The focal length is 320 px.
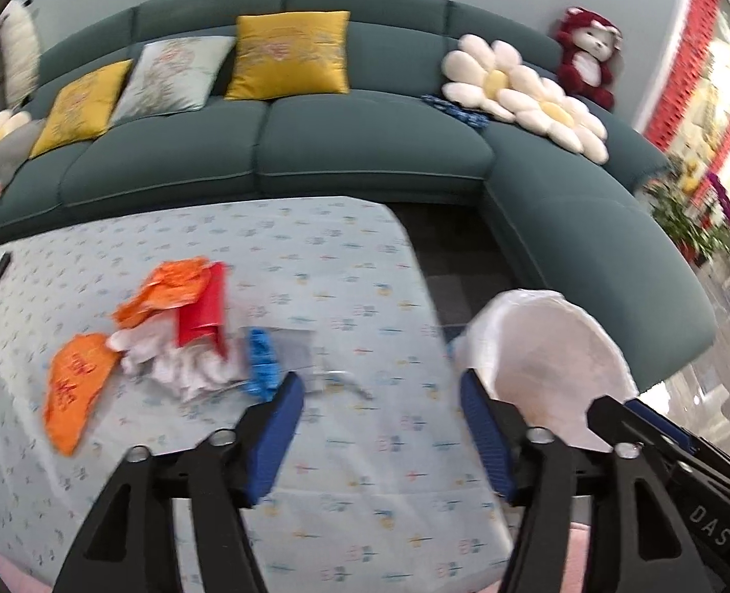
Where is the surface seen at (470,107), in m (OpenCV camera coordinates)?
(0.419, -0.765, 1.060)

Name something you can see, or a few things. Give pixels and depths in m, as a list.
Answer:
- red box (202, 313): 0.260 m
- light blue patterned cloth (328, 277): 0.382 m
- teal L-shaped sofa (328, 139): 0.764 m

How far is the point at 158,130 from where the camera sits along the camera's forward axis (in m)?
0.718

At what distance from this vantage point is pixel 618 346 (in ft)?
1.519

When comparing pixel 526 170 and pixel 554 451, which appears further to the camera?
pixel 526 170

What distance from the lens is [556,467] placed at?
6.0 centimetres

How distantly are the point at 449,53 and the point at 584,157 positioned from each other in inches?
28.11

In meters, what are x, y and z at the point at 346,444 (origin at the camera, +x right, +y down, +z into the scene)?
(-0.018, 0.134, 0.262)

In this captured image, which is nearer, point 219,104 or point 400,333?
point 400,333

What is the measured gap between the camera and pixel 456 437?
0.273 m

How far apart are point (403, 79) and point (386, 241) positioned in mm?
1033

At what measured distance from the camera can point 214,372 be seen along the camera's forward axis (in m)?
0.268

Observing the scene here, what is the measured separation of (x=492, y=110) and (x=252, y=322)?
4.004 ft

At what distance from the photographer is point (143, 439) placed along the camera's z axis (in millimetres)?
228

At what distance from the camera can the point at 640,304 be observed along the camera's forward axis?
48.8 cm

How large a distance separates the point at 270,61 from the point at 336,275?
0.956m

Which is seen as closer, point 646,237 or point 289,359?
point 289,359

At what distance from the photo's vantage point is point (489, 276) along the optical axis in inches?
41.52
